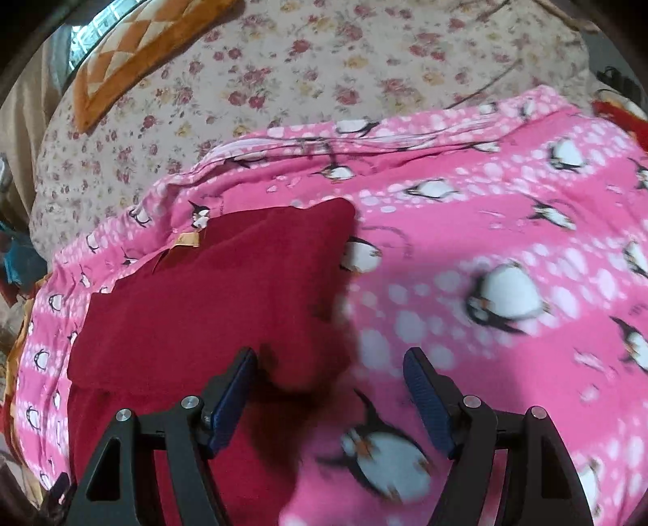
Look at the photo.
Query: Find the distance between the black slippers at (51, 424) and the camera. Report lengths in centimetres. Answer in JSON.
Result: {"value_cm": null}
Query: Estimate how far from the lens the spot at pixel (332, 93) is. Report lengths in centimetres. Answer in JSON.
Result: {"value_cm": 24.0}
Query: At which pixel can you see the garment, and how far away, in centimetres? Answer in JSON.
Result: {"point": [210, 291], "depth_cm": 17.3}
